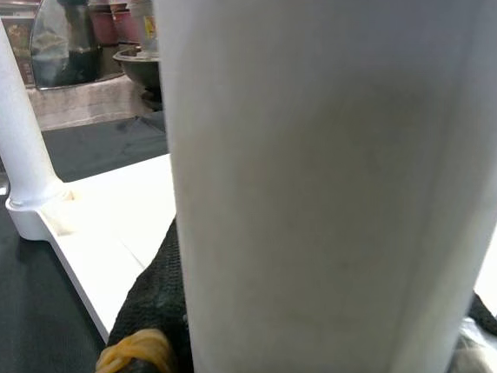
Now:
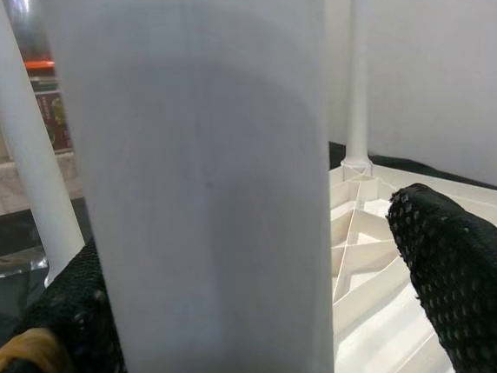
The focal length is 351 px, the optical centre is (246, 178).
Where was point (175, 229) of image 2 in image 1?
out of view
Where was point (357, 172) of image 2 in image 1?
hidden
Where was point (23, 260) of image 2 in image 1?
out of view
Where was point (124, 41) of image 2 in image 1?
out of view
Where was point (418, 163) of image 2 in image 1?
hidden
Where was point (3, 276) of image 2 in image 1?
out of view
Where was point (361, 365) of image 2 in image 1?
hidden
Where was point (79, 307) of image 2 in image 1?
on the gripper
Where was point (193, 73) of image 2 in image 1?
out of view
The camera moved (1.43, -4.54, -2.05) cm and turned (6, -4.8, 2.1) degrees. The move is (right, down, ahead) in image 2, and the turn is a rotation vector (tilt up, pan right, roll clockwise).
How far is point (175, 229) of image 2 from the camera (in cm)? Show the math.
In image 1: out of view, so can't triangulate
Depth by eye ≈ 5.1 cm
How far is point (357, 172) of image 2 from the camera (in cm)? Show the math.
In image 1: hidden, so can't triangulate
Depth by eye ≈ 57.1 cm
